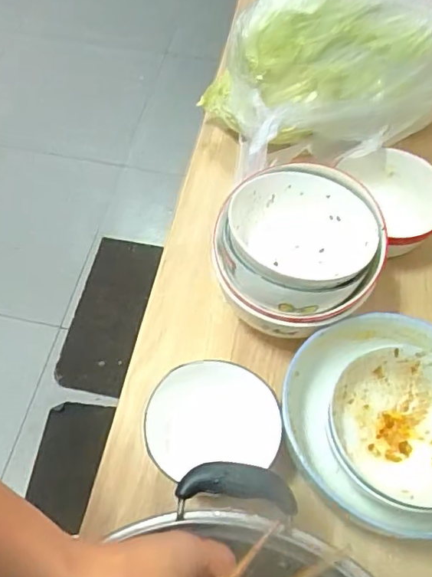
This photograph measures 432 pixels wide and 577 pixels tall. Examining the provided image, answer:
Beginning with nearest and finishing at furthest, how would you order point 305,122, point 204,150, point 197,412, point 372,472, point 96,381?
point 372,472 < point 197,412 < point 305,122 < point 204,150 < point 96,381

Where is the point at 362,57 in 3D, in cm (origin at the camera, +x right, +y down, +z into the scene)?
(16.3, -25.9, 61.8)

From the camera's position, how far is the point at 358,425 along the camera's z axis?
463mm

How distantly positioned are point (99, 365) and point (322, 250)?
34.90 inches

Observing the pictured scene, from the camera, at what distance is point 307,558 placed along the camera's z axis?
13.27 inches

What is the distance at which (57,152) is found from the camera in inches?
66.35

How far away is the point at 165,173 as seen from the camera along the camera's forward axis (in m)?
1.661

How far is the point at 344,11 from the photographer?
603 mm

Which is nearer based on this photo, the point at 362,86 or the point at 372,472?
the point at 372,472

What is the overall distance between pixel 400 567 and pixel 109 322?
3.301 ft

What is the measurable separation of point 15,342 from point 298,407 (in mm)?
1014

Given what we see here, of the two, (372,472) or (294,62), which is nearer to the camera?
(372,472)

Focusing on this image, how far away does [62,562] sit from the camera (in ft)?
0.852

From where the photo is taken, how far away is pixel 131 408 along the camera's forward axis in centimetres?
49.5

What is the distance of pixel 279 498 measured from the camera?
358 millimetres

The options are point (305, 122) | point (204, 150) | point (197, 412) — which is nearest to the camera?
point (197, 412)

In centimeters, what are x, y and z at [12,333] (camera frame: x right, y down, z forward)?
(-52.1, 11.6, 131.9)

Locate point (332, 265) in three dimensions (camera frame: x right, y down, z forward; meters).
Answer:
(0.109, -0.021, 0.516)

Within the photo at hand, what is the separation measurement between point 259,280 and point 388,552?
25.0 centimetres

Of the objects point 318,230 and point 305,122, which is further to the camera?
point 305,122

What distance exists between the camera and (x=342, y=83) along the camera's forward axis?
61.9cm

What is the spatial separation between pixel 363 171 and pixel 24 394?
987 millimetres

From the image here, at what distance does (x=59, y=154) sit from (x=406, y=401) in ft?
4.865
